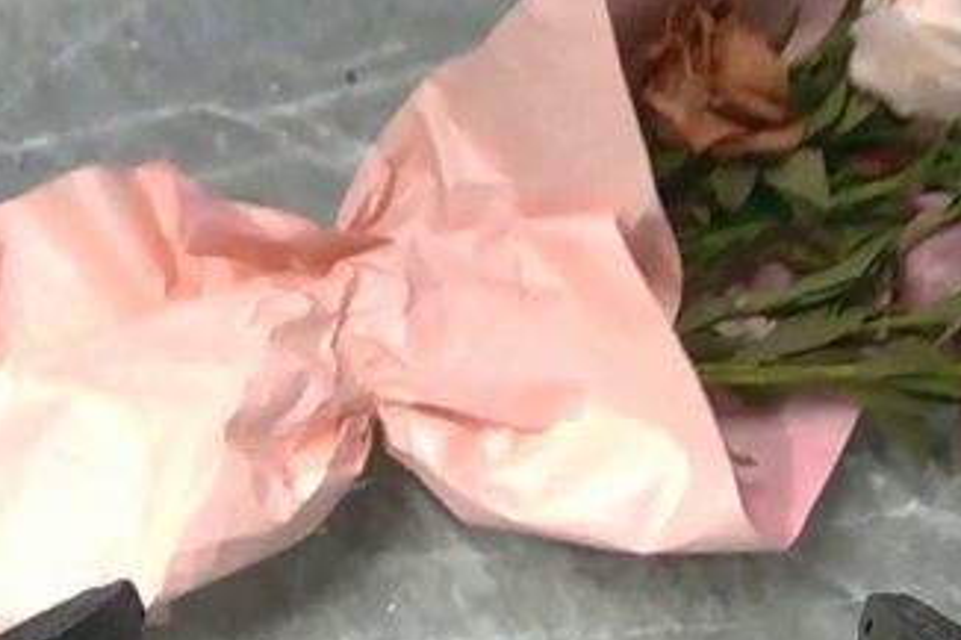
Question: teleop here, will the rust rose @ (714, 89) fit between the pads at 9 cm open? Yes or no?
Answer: yes

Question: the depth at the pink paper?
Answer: 39.6 cm

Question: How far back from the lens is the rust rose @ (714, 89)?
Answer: 36.5 cm

